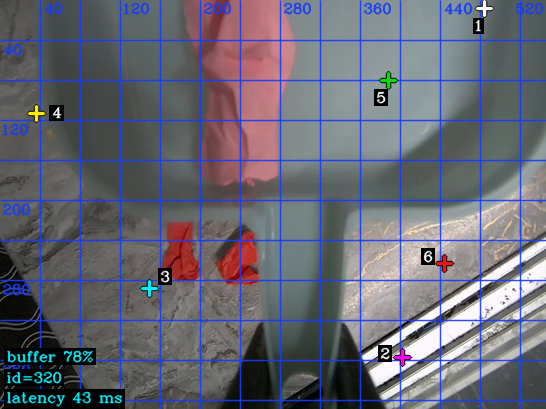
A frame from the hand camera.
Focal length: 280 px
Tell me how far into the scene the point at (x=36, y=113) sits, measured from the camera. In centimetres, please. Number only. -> 44.8
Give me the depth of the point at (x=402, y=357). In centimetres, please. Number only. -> 32.9
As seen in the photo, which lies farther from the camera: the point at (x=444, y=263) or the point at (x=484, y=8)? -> point at (x=444, y=263)
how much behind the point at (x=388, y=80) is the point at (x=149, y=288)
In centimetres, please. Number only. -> 34.9
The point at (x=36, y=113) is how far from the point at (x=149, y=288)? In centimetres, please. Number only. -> 29.6
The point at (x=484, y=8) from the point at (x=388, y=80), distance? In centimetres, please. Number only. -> 2.7
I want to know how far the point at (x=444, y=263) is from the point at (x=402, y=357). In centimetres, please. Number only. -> 11.8
